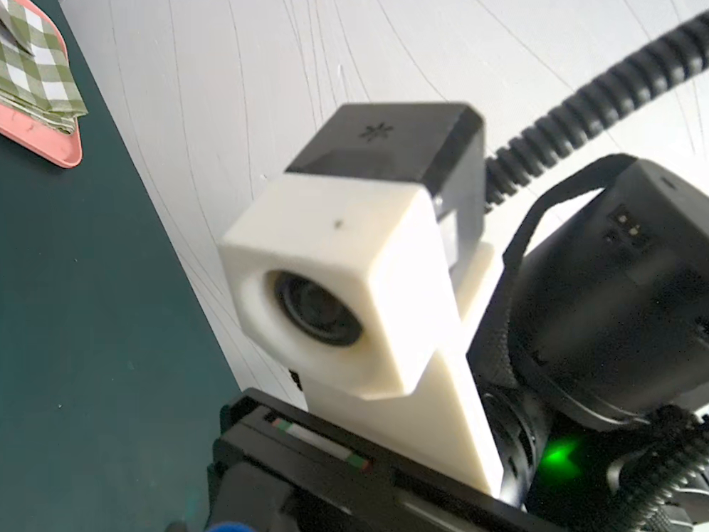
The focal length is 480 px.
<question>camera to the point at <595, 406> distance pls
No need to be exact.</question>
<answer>Depth: 17 cm.</answer>
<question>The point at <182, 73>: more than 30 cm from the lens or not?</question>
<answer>Yes.</answer>
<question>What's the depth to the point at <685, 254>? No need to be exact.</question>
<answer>Depth: 16 cm.</answer>
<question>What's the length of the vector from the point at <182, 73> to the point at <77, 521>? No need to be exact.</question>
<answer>Close to 55 cm.</answer>
